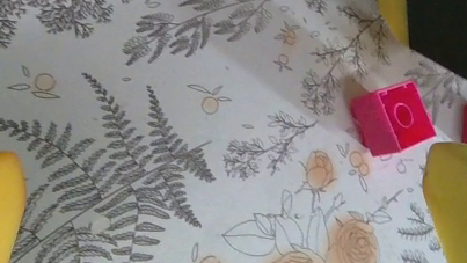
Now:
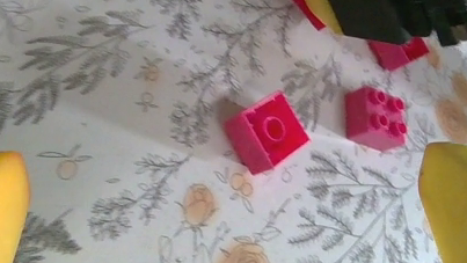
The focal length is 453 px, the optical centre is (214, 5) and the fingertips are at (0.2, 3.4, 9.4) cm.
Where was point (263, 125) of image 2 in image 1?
[393, 108]
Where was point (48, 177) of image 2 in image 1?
[193, 108]
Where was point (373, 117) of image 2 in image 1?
out of view
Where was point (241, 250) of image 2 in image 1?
[354, 225]
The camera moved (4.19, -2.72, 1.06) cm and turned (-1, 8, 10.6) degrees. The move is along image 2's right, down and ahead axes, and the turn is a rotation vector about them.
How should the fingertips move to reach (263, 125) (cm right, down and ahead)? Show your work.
In image 1: (393, 108)
Lens distortion: small
Corrected for the turn = (393, 108) rotated by (1, -8, -10.6) degrees = (337, 68)
Disparity in x = 337 - 263 = 74 px
Pixels from centre = 337 - 214 = 123 px
Depth = (focal length * move right - pixels from centre * move ahead) / disparity = (453 * 4.19 - 123 * 1.06) / 74 = (1898.07 - 130.38) / 74 = 1767.69 / 74 = 23.9 cm
Right of the camera = (x - centre x) * depth / focal length = (263 - 214) * 23.9 / 453 = 2.6 cm
Down from the camera = (y - centre y) * depth / focal length = (125 - 5) * 23.9 / 453 = 6.3 cm
Offset = (right, down, depth) - fingertips = (2.6, 6.3, 23.9) - (0.2, 3.4, 9.4) = (2.4, 2.9, 14.5) cm
Between the fingers? no
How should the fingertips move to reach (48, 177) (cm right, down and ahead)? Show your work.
In image 1: (193, 108)
Lens distortion: small
Corrected for the turn = (193, 108) rotated by (1, -8, -10.6) degrees = (148, 109)
Disparity in x = 148 - 48 = 100 px
Pixels from centre = 148 - 214 = -66 px
Depth = (focal length * move right - pixels from centre * move ahead) / disparity = (453 * 4.19 - (-66) * 1.06) / 100 = (1898.07 - (-69.96)) / 100 = 1968.03 / 100 = 19.7 cm
Right of the camera = (x - centre x) * depth / focal length = (48 - 214) * 19.7 / 453 = -7.2 cm
Down from the camera = (y - centre y) * depth / focal length = (177 - 5) * 19.7 / 453 = 7.5 cm
Offset = (right, down, depth) - fingertips = (-7.2, 7.5, 19.7) - (0.2, 3.4, 9.4) = (-7.4, 4.1, 10.3) cm
Between the fingers? no
